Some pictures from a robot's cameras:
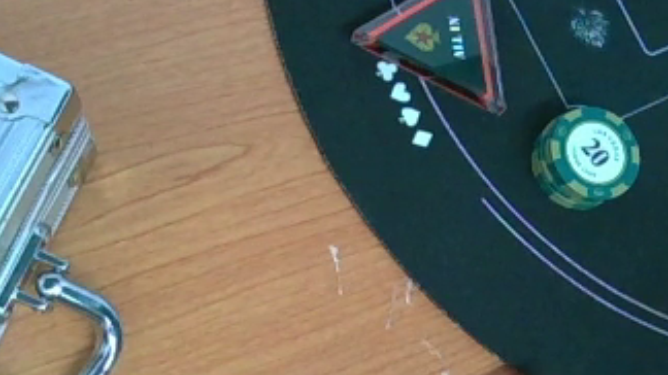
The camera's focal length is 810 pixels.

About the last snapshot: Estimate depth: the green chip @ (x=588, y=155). 33.2 cm
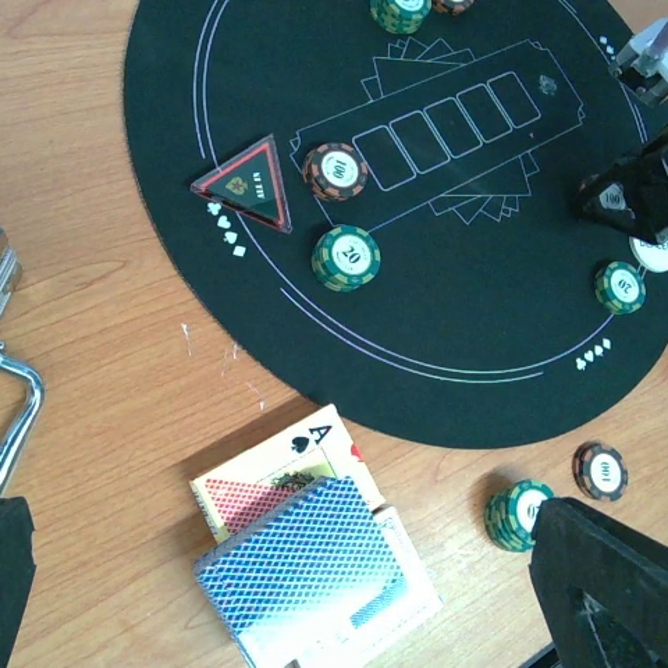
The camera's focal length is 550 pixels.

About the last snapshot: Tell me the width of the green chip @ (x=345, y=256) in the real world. 4.4 cm
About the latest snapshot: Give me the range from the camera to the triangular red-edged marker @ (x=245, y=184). 35.7 cm
